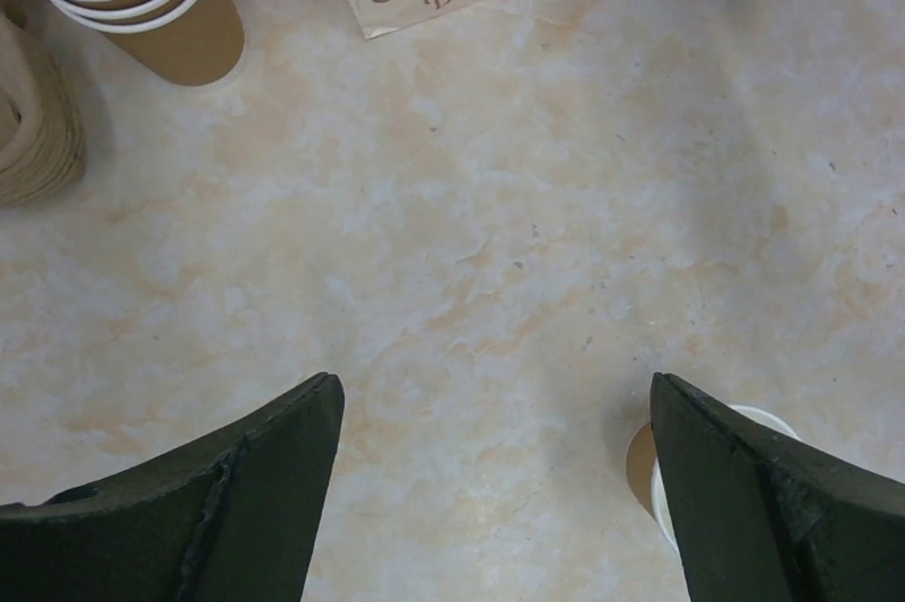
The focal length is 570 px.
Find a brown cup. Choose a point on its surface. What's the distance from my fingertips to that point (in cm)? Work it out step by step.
Where the fingertips would meet: at (494, 389), depth ≈ 14.9 cm
Brown cup: at (188, 51), depth ≈ 32.2 cm
Ahead = object depth − fingertip depth = 32.2 − 14.9 = 17.3 cm
Right of the fingertips ≈ -17.5 cm
Down from the fingertips ≈ -17.0 cm
Straight-line distance = √(ahead² + right² + down²) = √(17.3² + (-17.5)² + (-17.0)²) = 29.9 cm
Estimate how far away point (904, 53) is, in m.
0.421
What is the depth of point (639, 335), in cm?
38.4
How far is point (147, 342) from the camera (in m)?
0.358
